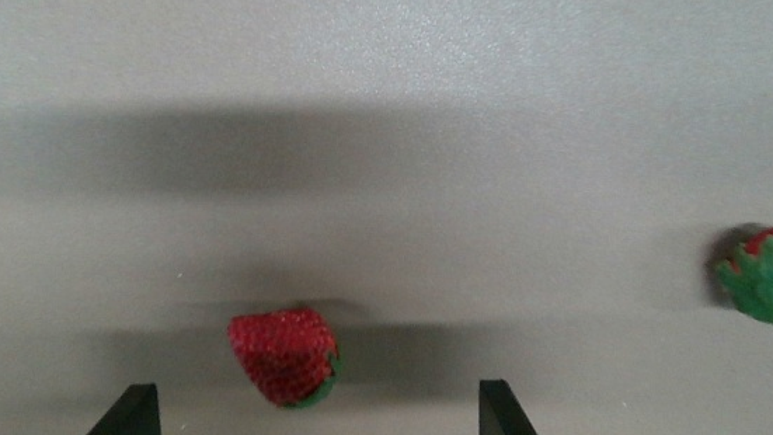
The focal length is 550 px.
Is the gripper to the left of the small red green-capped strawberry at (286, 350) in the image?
nope

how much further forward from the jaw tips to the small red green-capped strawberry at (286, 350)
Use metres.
approximately 0.015 metres

